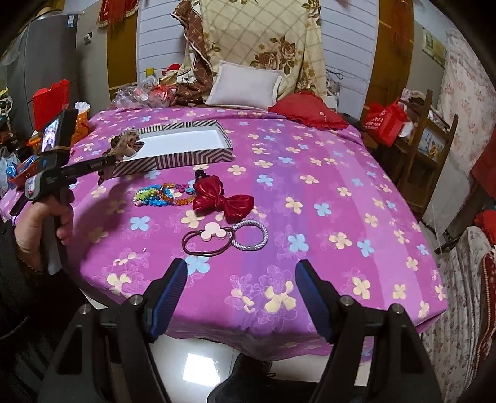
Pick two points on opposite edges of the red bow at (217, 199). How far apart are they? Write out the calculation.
Physical size: about 10.7 cm
Opposite edges: (194, 190), (250, 212)
Size in the image = sqrt((250 - 194)^2 + (212 - 190)^2) = 60 px
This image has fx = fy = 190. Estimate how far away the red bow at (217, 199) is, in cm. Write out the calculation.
Distance = focal length * physical size / size in the image = 190 * 10.7 / 60 = 33.9 cm
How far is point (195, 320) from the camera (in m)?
0.198
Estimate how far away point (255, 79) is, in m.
0.956
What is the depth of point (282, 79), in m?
0.985
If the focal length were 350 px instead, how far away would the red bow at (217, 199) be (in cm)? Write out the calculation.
Distance = focal length * physical size / size in the image = 350 * 10.7 / 60 = 62.4 cm
